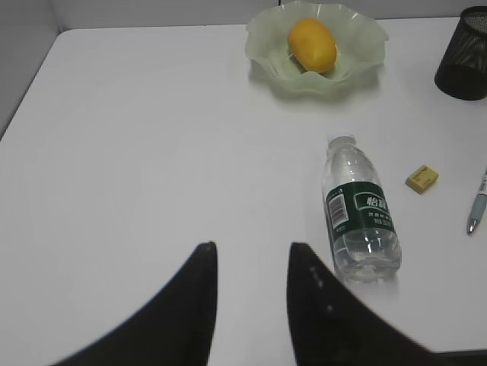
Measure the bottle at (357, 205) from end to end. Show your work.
Physical size: about 16.5 cm
Endpoints: (343, 133), (372, 280)
Size in the image = sqrt((372 - 343)^2 + (280 - 133)^2) = 150 px
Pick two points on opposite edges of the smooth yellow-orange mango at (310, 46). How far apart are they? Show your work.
Physical size: about 6.2 cm
Endpoints: (296, 59), (329, 32)
Size in the image = sqrt((329 - 296)^2 + (59 - 32)^2) = 43 px
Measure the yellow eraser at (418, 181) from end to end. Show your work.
Physical size: about 3.5 cm
Endpoints: (411, 188), (432, 169)
Size in the image = sqrt((432 - 411)^2 + (188 - 169)^2) = 28 px
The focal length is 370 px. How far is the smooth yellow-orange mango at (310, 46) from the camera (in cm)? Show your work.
Depth = focal length * physical size / size in the image = 370 * 6.2 / 43 = 53.3 cm
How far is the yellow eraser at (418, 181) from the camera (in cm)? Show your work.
Depth = focal length * physical size / size in the image = 370 * 3.5 / 28 = 46.2 cm
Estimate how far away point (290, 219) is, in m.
0.414
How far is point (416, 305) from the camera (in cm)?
35.2
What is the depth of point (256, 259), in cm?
38.3
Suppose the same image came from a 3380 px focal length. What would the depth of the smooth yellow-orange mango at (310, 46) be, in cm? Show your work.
Depth = focal length * physical size / size in the image = 3380 * 6.2 / 43 = 487.3 cm
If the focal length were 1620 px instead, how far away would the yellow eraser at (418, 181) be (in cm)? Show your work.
Depth = focal length * physical size / size in the image = 1620 * 3.5 / 28 = 202.5 cm
